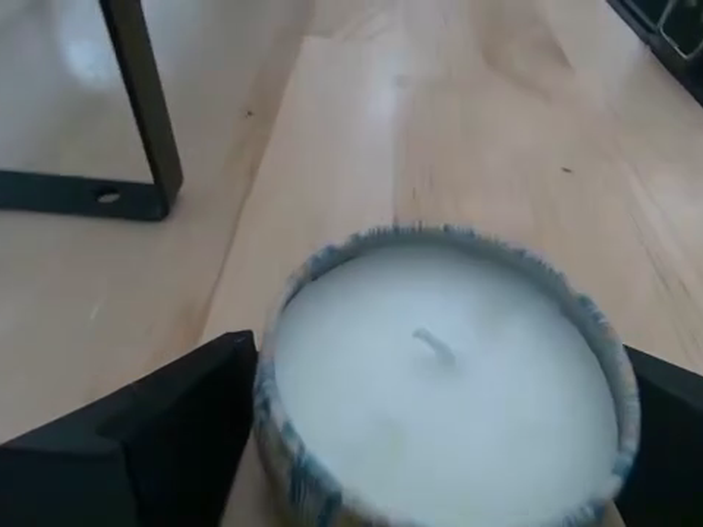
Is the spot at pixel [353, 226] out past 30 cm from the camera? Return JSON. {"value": false}
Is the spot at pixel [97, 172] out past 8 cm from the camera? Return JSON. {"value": true}
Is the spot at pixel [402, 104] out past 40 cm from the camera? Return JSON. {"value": false}
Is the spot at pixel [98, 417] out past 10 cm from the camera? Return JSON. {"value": false}
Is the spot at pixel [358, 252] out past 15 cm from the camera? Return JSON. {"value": false}
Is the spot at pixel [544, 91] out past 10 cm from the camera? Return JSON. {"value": true}
